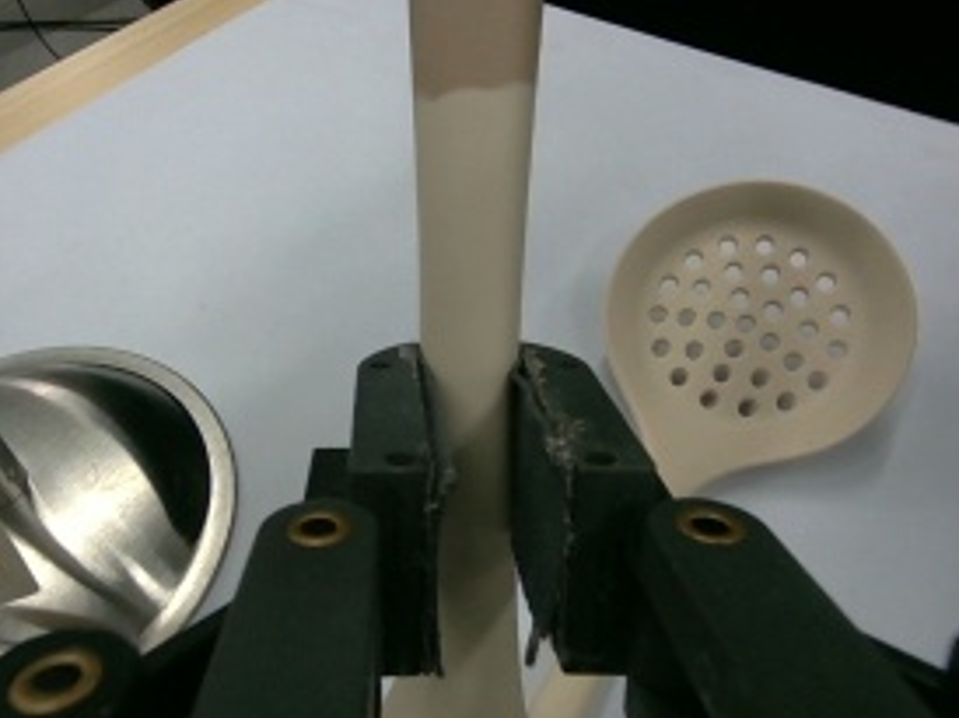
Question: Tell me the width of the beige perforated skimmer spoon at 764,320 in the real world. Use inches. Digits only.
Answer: 4.0

